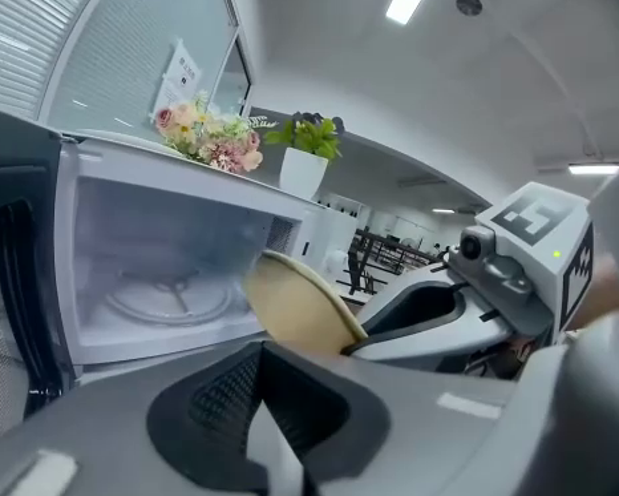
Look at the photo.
turntable visible: 1
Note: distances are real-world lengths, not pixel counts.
Distance (pixel (303, 307), pixel (263, 273)): 0.039 meters
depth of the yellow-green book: yellow-green book not visible
pixel (355, 333) depth: 0.126 meters
